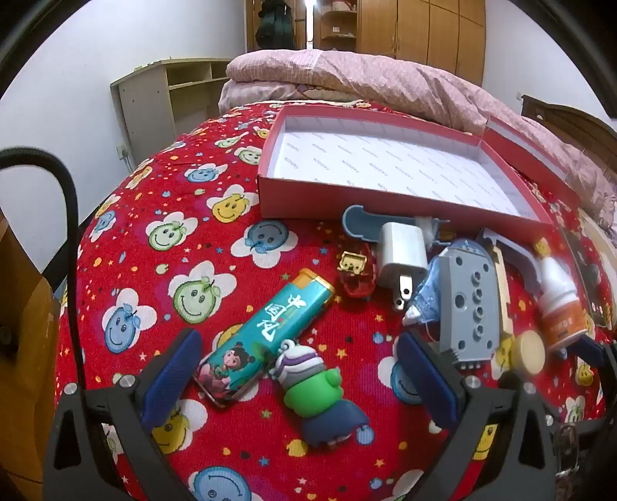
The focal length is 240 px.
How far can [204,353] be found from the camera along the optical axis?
10.5 centimetres

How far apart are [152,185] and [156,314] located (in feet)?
0.46

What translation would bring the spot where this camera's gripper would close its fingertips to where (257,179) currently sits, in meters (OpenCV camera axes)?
(-0.024, -0.085, 0.002)

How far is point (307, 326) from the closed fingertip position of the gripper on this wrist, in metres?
0.02

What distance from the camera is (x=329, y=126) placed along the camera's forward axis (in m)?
0.25

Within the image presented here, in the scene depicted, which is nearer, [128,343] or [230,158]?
[128,343]

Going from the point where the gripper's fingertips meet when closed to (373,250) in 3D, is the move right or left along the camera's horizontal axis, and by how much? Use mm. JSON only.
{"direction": "right", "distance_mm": 44}

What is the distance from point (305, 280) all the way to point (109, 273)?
0.444ft

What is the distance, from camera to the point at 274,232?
0.498 ft

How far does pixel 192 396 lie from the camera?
0.09 meters

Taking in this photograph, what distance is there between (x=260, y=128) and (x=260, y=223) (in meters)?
0.18

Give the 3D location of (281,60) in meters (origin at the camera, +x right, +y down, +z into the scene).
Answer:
(-0.054, -0.651, 0.549)

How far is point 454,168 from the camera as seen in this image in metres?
0.22

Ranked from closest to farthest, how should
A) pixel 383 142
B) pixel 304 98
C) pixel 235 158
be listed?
pixel 235 158 < pixel 383 142 < pixel 304 98

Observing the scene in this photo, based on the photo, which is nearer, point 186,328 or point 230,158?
point 186,328

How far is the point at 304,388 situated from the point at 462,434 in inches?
2.34

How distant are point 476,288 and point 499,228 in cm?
8.3

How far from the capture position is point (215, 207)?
0.545ft

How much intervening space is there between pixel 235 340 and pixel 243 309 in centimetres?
2.3

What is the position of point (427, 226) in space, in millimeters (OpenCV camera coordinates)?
(82, -23, 133)

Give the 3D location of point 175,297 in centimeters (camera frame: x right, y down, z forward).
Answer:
(-7.0, 1.9, 12.1)

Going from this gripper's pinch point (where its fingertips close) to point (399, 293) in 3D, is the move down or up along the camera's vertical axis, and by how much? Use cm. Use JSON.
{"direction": "up", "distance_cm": 1.9}

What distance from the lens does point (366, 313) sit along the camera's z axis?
0.12 m

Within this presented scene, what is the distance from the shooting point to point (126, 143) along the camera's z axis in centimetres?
100.5

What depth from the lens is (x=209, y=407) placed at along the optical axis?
0.09 m

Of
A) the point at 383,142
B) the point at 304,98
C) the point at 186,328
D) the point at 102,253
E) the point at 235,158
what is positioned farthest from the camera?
the point at 304,98

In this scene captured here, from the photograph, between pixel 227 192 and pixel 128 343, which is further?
pixel 227 192
